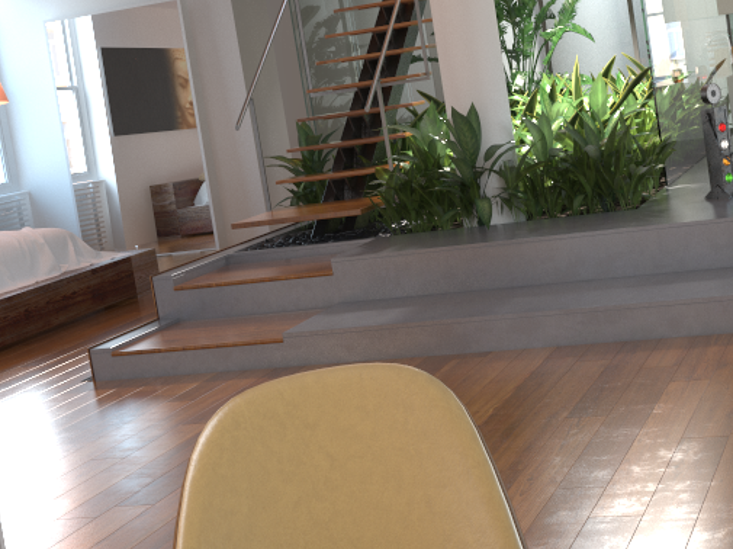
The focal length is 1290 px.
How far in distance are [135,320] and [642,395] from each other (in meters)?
4.15

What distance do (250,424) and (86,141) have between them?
9390 millimetres

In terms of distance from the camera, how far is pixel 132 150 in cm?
1095

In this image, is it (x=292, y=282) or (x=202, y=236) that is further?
(x=202, y=236)

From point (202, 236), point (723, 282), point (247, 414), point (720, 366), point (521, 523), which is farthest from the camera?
point (202, 236)

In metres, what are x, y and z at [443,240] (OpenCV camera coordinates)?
(0.37, -0.17, 6.25)

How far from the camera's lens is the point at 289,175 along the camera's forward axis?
11.2 meters

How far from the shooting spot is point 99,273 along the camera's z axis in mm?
8327

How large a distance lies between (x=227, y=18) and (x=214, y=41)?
226 mm

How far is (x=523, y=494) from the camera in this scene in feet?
11.8

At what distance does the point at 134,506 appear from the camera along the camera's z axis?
13.6 ft

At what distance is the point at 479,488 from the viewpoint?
78.2 inches

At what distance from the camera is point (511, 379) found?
486 centimetres

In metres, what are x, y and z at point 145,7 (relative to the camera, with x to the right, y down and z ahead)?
(-1.80, -2.18, 10.66)

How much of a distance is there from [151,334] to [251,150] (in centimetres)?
445

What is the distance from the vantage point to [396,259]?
6119 millimetres

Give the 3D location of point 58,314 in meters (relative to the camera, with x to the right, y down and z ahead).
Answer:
(-1.82, 0.23, 7.93)

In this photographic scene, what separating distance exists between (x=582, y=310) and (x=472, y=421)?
10.6 ft

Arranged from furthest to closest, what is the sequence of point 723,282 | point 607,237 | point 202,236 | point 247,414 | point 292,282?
point 202,236, point 292,282, point 607,237, point 723,282, point 247,414

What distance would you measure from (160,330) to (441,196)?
60.3 inches

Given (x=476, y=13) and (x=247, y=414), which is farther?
(x=476, y=13)

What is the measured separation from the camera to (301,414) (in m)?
2.09

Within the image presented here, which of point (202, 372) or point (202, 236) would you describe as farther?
point (202, 236)
